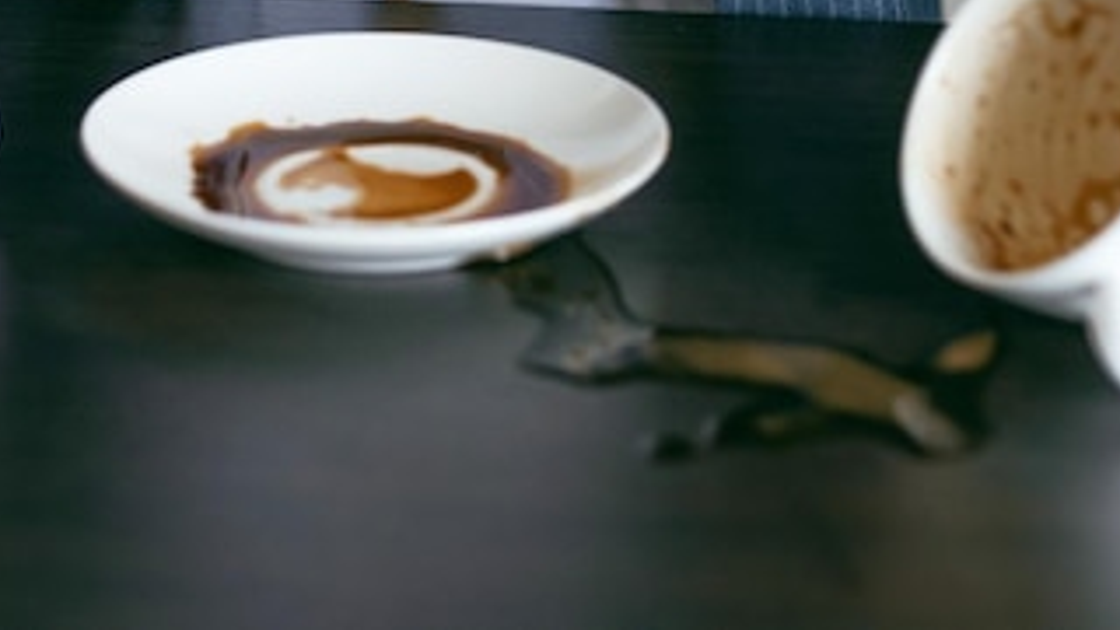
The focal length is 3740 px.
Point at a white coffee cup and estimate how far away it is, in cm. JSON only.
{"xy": [1111, 148], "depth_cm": 89.6}
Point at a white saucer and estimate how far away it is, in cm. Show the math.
Location: (376, 89)
Edge pixels: (82, 138), (663, 138)
Apparent span = 663 - 82 = 581 px
Physical span ≈ 15.1 cm
Depth = focal length * physical span / apparent span = 3740 * 15.1 / 581 = 97.2 cm
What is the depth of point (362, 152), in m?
0.94
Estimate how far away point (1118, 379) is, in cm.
81.7
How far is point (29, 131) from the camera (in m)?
0.98
